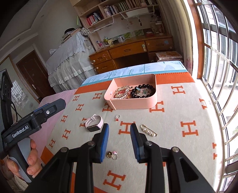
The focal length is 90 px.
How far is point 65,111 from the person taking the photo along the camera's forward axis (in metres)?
0.449

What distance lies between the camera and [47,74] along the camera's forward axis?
8.049 ft

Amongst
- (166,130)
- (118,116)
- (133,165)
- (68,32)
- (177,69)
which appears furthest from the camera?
(68,32)

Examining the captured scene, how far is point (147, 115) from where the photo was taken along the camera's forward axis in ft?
0.838

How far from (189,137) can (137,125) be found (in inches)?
5.68

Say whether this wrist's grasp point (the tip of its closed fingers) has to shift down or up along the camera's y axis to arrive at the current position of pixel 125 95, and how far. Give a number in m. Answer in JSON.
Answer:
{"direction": "up", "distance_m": 0.061}

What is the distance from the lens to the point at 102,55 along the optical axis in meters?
1.149

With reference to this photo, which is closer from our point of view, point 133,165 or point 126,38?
point 133,165

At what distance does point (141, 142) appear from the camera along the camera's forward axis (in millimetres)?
81

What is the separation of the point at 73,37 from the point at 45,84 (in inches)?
91.67

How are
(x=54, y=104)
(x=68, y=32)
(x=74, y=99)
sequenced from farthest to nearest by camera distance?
(x=68, y=32)
(x=74, y=99)
(x=54, y=104)

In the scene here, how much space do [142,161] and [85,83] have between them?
2.019 feet

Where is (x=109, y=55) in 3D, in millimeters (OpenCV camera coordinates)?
(-131, -645, 1123)

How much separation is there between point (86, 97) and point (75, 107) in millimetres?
78

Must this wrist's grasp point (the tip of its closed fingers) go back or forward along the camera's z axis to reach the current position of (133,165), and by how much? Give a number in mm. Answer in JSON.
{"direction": "forward", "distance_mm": 42}

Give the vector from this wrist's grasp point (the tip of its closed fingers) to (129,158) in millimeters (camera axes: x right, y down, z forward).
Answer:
(23, 100, 57)

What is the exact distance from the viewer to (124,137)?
0.233 m

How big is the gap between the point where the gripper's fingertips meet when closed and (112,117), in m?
0.171

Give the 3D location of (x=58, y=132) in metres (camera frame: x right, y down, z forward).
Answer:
(-0.295, 0.146, 0.351)

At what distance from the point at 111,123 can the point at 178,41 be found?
1.039 metres

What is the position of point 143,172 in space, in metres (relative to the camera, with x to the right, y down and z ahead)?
(0.054, 0.154, 0.151)

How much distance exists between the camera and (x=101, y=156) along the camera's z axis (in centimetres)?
6.5

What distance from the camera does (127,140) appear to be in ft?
0.733

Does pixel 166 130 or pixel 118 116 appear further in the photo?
pixel 118 116

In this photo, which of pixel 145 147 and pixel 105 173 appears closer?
pixel 145 147

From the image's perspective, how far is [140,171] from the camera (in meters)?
0.155

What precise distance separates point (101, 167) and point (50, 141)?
1.075ft
